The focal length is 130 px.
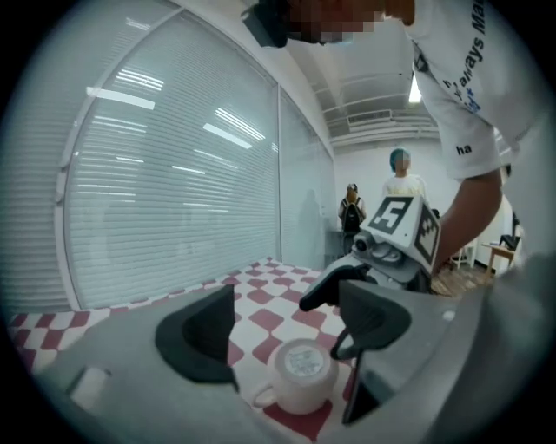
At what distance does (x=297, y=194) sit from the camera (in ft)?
4.52

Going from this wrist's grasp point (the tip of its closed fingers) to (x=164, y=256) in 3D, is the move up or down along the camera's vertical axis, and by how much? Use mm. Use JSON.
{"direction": "down", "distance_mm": 86}

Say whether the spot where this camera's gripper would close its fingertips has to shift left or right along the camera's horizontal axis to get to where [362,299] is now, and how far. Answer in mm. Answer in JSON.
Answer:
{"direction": "right", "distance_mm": 38}

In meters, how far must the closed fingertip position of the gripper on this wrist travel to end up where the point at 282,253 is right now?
1.02

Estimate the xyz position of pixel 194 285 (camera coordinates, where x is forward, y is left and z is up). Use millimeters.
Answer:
(486, 401, -293)

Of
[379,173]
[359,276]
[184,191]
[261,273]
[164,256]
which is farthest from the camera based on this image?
[379,173]

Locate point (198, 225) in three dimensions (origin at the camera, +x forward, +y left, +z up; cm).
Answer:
(53.4, 38.6, -2.3)

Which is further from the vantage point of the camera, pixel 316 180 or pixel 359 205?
pixel 359 205

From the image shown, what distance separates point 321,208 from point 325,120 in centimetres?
267.7

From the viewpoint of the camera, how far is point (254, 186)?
0.85 meters

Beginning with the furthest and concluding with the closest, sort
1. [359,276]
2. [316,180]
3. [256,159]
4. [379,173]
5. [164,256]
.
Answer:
1. [379,173]
2. [316,180]
3. [256,159]
4. [164,256]
5. [359,276]

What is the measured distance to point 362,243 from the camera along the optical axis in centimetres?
15.0

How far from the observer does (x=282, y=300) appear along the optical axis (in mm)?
470

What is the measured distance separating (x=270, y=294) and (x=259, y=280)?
126mm

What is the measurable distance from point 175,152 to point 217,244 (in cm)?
47.3

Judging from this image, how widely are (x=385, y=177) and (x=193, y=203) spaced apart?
382.0 centimetres

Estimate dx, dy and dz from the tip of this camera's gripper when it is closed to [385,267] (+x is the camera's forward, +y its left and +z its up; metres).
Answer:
(0.011, -0.107, 0.001)

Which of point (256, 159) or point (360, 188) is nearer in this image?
point (256, 159)

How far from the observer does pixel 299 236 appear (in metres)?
1.38

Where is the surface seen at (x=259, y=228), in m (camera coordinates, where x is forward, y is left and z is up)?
(0.878, 0.163, -0.052)

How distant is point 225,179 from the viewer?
66.3cm

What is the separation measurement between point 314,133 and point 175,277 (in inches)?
101.22

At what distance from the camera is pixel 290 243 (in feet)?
4.00

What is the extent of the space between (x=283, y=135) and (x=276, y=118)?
19.0 centimetres

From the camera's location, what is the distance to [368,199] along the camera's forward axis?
113.46 inches

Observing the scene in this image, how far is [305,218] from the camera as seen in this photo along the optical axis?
152.4 cm

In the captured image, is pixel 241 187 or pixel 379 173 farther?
pixel 379 173
